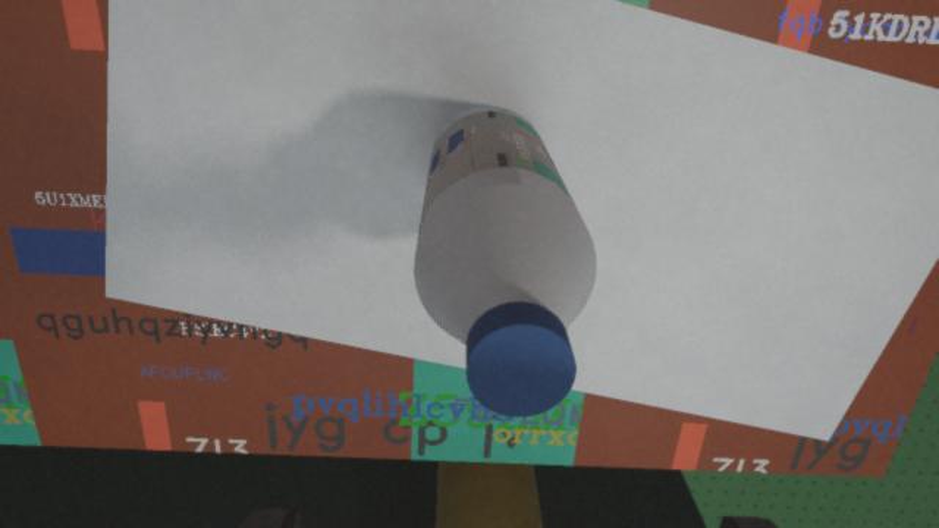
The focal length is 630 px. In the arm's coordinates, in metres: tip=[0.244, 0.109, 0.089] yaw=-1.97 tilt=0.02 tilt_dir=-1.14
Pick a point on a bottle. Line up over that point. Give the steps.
Bottle: pixel (503, 260)
Spot straight below the gripper: (497, 383)
Error right in the picture ≈ 0.004 m
Error up in the picture ≈ 0.022 m
Picture right, in the arm's axes = (cos(yaw), sin(yaw)) = (cos(-1.97), sin(-1.97)) = (-0.389, -0.921)
Picture up, in the arm's axes = (-sin(yaw), cos(yaw)) = (0.921, -0.389)
Move = error right × picture right + error up × picture up = 0.004 × (-0.389, -0.921) + 0.022 × (0.921, -0.389) = (0.019, -0.012) m
Goal = tip + move = (0.244, 0.109) + (0.019, -0.012) = (0.263, 0.097) m
Length of the move = √(0.019² + (-0.012)²) = 0.022 m
Lined up to begin with (within 0.02 m)? 0.022 ≥ 0.02, so no
